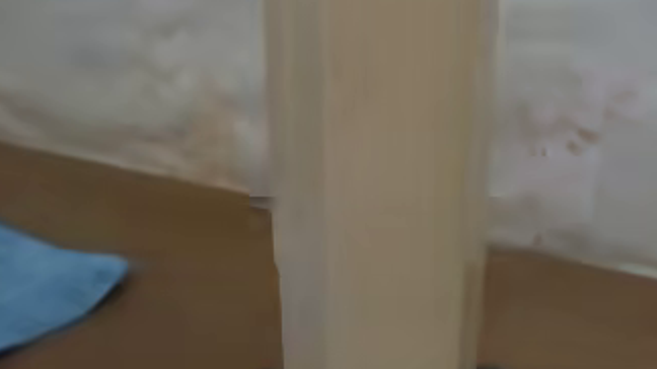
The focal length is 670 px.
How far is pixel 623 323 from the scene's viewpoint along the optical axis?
1.462ft

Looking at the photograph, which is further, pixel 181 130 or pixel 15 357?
pixel 181 130

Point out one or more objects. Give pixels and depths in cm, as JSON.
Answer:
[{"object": "pipette", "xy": [380, 173], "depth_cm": 6.7}]

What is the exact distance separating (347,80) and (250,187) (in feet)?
2.07

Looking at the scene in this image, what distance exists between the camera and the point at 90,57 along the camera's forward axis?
30.12 inches

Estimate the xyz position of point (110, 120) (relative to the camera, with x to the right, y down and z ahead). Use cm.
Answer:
(-24.6, -7.3, 77.3)

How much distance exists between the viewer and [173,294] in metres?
0.51

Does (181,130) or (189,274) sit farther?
(181,130)

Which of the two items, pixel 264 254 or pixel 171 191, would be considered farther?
pixel 171 191

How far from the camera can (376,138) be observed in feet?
0.22

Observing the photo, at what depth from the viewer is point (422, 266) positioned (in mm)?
70

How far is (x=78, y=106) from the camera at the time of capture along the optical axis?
31.36 inches

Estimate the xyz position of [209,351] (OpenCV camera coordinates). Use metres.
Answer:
(-0.076, 0.108, 0.437)

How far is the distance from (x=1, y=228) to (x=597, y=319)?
514 millimetres

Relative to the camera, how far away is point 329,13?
0.06 meters

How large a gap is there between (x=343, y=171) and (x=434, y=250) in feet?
0.04

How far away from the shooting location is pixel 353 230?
0.07 meters

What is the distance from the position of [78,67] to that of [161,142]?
0.14 metres
